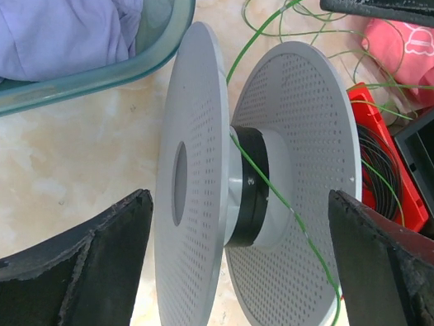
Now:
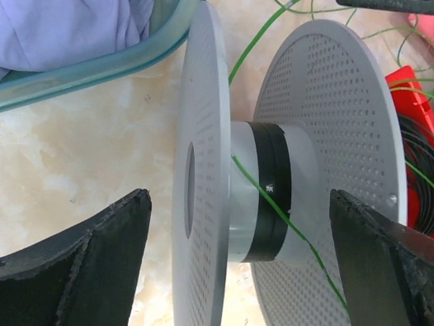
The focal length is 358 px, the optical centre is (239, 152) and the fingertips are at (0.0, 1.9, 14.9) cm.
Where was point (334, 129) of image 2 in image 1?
[305, 130]
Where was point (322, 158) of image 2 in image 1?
[294, 154]
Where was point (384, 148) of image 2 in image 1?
[345, 146]
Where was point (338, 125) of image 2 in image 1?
[308, 126]
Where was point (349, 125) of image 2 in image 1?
[317, 127]
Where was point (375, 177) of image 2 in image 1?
[337, 173]
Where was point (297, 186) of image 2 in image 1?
[273, 180]
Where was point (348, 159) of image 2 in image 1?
[317, 151]
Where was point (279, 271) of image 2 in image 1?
[251, 256]
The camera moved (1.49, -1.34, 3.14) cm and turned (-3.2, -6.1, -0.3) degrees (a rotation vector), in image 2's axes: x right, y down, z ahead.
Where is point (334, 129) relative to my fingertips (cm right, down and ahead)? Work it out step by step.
Same point in image 1: (305, 130)
Lens distortion: small
Without the rotation = (305, 130) rotated by (3.2, 6.1, 0.3) degrees = (346, 109)
Disparity in y = 109 − 129 = -20 px
Pixels from centre = 109 − 152 = -43 px
Depth = (focal length × move down − pixels from centre × move ahead) ÷ disparity = (358 × (-1.34) − (-43) × 3.14) ÷ (-20) = (-479.72 − (-135.02)) ÷ (-20) = -344.7 ÷ (-20) = 17.2 cm
Right of the camera = (x − centre x) × depth ÷ focal length = (334 − 239) × 17.2 ÷ 358 = 4.6 cm
Down from the camera = (y − centre y) × depth ÷ focal length = (129 − 152) × 17.2 ÷ 358 = -1.1 cm
From the fingertips = (right, down, depth) − fingertips = (4.6, -1.1, 17.2) − (0.0, 1.9, 14.9) = (4.6, -3.0, 2.3) cm
Between the fingers? no
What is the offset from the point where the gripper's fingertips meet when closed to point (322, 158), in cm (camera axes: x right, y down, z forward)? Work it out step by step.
Same point in image 1: (294, 154)
Lens distortion: small
Without the rotation = (294, 154) rotated by (3.2, 6.1, 0.3) degrees = (334, 134)
Disparity in y = 134 − 158 = -24 px
Pixels from centre = 134 − 152 = -18 px
Depth = (focal length × move down − pixels from centre × move ahead) ÷ disparity = (358 × (-1.34) − (-18) × 3.14) ÷ (-24) = (-479.72 − (-56.52)) ÷ (-24) = -423.2 ÷ (-24) = 17.6 cm
Right of the camera = (x − centre x) × depth ÷ focal length = (322 − 239) × 17.6 ÷ 358 = 4.1 cm
Down from the camera = (y − centre y) × depth ÷ focal length = (158 − 152) × 17.6 ÷ 358 = 0.3 cm
From the fingertips = (right, down, depth) − fingertips = (4.1, 0.3, 17.6) − (0.0, 1.9, 14.9) = (4.1, -1.6, 2.7) cm
Between the fingers? no
